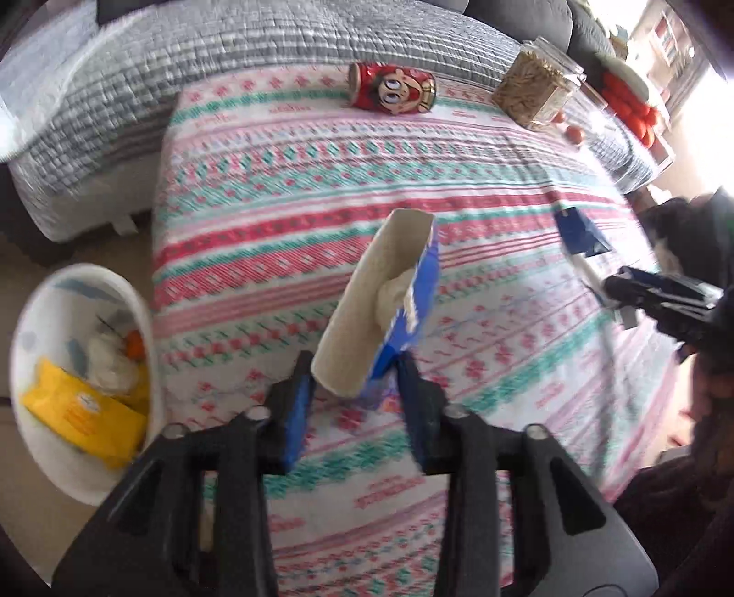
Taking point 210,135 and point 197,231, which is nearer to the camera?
point 197,231

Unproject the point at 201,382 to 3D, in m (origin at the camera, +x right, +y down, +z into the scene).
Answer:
(-0.082, 0.050, 0.129)

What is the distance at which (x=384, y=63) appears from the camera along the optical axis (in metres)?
0.28

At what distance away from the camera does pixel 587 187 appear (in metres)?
0.30

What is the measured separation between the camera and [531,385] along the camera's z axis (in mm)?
166

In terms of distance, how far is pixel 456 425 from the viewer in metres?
0.07

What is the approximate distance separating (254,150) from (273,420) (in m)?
0.20

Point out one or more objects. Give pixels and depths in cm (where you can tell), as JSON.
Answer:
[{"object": "patterned tablecloth", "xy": [482, 193], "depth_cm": 22.9}, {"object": "yellow packet", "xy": [77, 413]}, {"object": "small torn blue carton", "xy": [390, 299]}]

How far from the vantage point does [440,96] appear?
0.29 meters

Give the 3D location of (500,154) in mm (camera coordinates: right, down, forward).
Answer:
(167, -155, 268)

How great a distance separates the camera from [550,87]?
0.795ft

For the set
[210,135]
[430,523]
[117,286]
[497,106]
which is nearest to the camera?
[430,523]

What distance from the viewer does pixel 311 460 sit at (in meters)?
0.12

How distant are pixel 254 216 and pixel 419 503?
0.667 feet

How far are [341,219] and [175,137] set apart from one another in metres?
0.18

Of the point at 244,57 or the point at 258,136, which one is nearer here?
the point at 258,136

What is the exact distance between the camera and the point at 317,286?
163mm

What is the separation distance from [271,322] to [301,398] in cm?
7.2
